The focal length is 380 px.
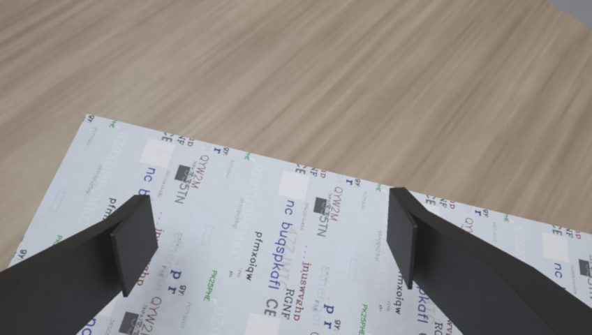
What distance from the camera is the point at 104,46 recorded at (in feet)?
0.668

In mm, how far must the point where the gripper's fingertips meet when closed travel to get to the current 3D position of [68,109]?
119

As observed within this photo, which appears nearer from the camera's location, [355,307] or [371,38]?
[355,307]

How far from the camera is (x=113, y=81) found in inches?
7.71

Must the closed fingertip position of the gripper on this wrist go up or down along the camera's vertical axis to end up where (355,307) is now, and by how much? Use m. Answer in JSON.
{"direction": "down", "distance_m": 0.042}

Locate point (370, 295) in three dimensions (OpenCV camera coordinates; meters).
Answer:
(0.033, 0.056, 0.169)

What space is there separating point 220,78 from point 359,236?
0.358 feet

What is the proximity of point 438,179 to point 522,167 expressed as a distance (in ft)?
0.164

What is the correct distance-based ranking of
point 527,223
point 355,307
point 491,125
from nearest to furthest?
1. point 355,307
2. point 527,223
3. point 491,125

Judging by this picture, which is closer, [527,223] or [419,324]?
[419,324]

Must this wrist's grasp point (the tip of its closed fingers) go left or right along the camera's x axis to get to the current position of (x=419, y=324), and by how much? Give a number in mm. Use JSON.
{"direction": "right", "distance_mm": 63}

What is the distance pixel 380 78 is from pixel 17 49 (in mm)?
192

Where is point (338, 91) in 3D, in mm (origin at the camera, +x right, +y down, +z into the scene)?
(24, -42, 212)

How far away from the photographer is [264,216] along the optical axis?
17.8 cm

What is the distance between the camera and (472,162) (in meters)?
0.205

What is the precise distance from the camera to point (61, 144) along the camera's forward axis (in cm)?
17.9

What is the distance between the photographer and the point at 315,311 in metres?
0.164

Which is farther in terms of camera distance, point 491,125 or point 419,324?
point 491,125

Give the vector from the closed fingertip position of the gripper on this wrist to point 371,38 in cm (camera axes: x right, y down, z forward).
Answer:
(5.5, -9.6, 8.8)

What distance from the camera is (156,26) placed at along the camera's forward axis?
8.41 inches

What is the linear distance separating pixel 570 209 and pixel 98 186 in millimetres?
234

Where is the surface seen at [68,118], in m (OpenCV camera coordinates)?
(-0.109, -0.024, 0.185)

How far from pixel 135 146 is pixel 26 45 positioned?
8.3 cm

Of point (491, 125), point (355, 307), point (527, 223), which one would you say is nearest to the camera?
point (355, 307)

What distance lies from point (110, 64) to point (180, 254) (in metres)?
0.108

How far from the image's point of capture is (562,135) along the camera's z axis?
22.0cm

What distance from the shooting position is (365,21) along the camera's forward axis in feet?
0.773
